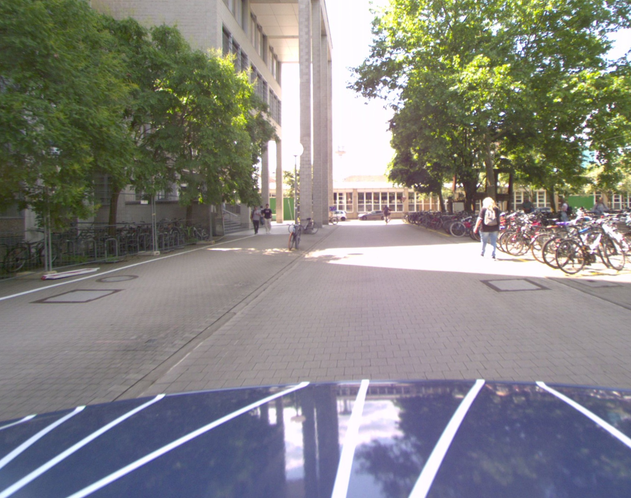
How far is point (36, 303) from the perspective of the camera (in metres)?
6.99

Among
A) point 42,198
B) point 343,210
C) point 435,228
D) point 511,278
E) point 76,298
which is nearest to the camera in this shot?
point 511,278

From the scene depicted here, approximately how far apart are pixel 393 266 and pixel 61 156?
756 centimetres

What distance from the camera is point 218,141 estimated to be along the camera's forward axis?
11610mm

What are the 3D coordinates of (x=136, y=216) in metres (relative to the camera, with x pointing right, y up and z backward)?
(-10.16, 2.04, -21.57)

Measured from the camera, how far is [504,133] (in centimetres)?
1942

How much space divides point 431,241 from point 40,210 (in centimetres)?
1220

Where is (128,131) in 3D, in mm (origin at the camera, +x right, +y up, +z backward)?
(-5203, 3394, -10273)

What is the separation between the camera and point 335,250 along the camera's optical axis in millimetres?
13186

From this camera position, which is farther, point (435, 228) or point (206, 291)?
point (435, 228)

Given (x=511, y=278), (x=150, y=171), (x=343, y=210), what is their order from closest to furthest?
(x=511, y=278) < (x=150, y=171) < (x=343, y=210)

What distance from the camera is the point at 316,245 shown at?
15.1 metres

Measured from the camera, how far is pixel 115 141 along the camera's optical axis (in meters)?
8.75

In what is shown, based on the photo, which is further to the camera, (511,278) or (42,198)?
(42,198)

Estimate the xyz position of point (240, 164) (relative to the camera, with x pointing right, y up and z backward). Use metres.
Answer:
(-2.37, 2.81, -11.51)

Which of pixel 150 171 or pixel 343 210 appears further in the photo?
pixel 343 210

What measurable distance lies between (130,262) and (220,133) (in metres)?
4.90

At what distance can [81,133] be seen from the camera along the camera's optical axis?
7423 mm

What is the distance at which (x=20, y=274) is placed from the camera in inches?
399

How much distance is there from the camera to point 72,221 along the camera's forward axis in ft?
25.8

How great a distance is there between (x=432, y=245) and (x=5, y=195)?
11732 millimetres

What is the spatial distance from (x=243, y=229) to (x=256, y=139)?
10.5 m

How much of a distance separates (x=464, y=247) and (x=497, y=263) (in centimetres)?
326
